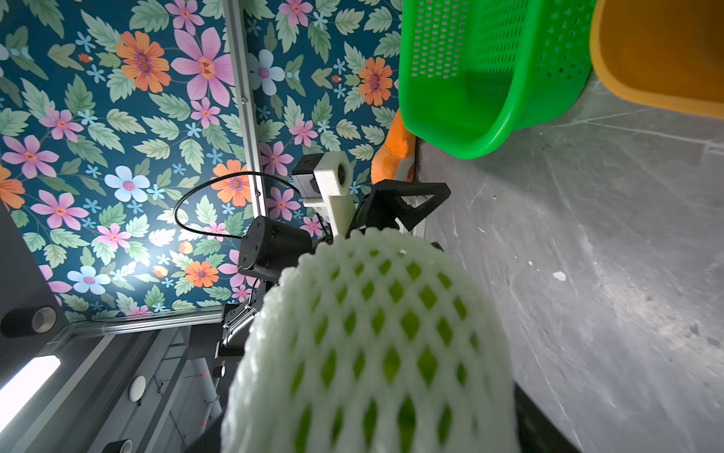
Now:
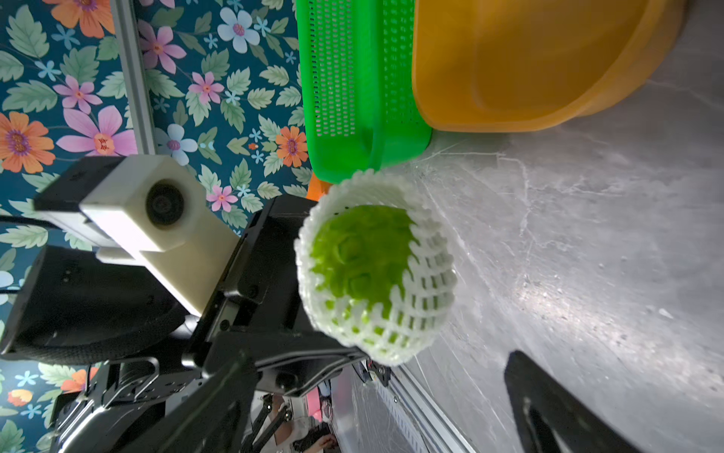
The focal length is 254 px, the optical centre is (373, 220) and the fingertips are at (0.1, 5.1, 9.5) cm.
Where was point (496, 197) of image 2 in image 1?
[677, 207]
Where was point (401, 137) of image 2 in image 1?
[546, 99]
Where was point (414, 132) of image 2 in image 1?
[562, 91]
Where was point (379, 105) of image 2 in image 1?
[529, 53]
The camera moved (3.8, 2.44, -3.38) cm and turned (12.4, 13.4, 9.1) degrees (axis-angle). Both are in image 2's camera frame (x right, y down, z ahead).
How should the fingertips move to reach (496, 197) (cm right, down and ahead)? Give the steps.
Match in image 1: (677, 207)
Lens distortion: small
With the camera's turn undone = (677, 207) rotated by (-12.4, -13.4, -9.1) degrees = (561, 225)
Parallax in x = 561 - 496 = 65 px
Pixels from centre = 561 - 373 = 188 px
Depth = (focal length * move right - pixels from centre * move ahead) / parallax = (254 * 3.8 - 188 * (-3.38)) / 65 = (965.2 - (-635.44)) / 65 = 1600.64 / 65 = 24.6 cm
Right of the camera ~ 11.9 cm
Down from the camera ~ -2.0 cm
Offset = (right, down, depth) - fingertips = (11.9, -2.0, 24.6) - (0.1, 5.1, 9.5) = (11.8, -7.1, 15.1) cm
Would closing now pinch that exact spot? no
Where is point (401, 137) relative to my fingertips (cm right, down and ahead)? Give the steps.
Match in image 1: (546, 99)
Lens distortion: small
With the camera's turn undone = (546, 99) rotated by (-12.4, -13.4, -9.1) degrees = (448, 153)
Parallax in x = 448 - 401 = 47 px
Pixels from centre = 448 - 373 = 75 px
Depth = (focal length * move right - pixels from centre * move ahead) / parallax = (254 * 3.8 - 75 * (-3.38)) / 47 = (965.2 - (-253.5)) / 47 = 1218.7 / 47 = 25.9 cm
Right of the camera ~ 2.9 cm
Down from the camera ~ -7.9 cm
Offset = (right, down, depth) - fingertips = (2.9, -7.9, 25.9) - (0.1, 5.1, 9.5) = (2.8, -13.0, 16.4) cm
Would closing now pinch that exact spot? no
